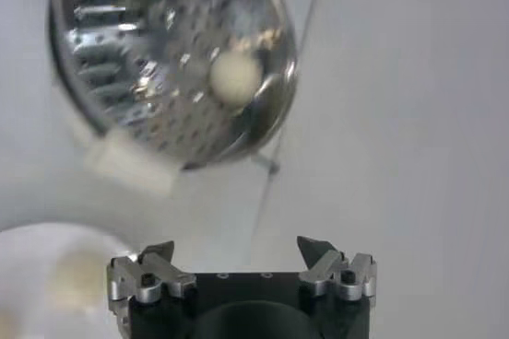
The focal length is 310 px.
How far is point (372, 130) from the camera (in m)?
0.509
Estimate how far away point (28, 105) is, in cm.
43.2
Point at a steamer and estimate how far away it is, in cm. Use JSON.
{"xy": [129, 101], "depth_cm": 35.9}
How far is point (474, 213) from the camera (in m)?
0.351
